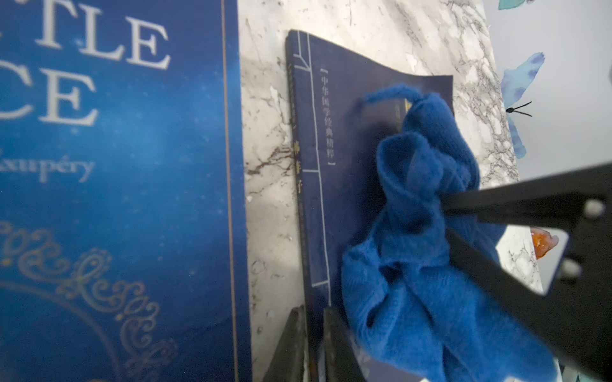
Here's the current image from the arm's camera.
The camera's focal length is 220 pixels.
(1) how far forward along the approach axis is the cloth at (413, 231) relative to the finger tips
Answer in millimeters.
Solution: ~16 millimeters.
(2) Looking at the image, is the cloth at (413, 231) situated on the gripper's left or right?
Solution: Right.
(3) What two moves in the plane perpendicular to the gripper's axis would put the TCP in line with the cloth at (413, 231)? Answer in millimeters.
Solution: 47 millimeters right, 30 millimeters up.
